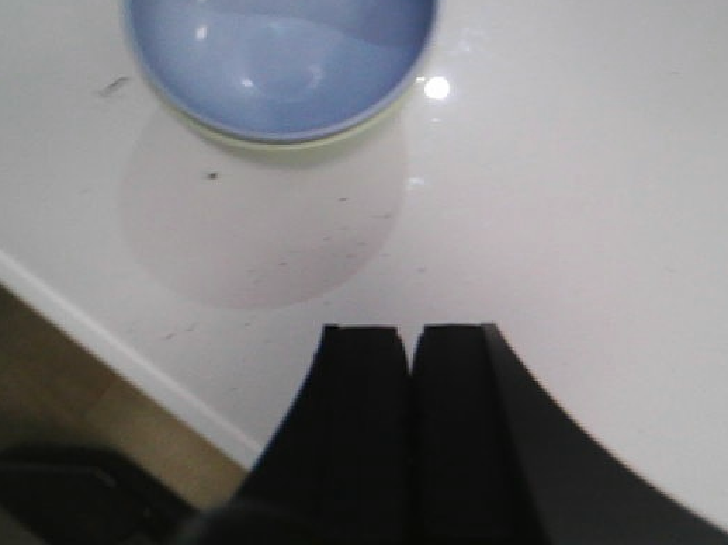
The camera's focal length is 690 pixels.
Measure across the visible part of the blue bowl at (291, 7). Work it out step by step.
Real span ≈ 13.2 cm
Opposite edges: (127, 7), (434, 7)
Apparent span = 434 - 127 = 307 px
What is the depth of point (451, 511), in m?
0.077
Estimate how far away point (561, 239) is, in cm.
33.9
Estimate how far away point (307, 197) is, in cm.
33.9
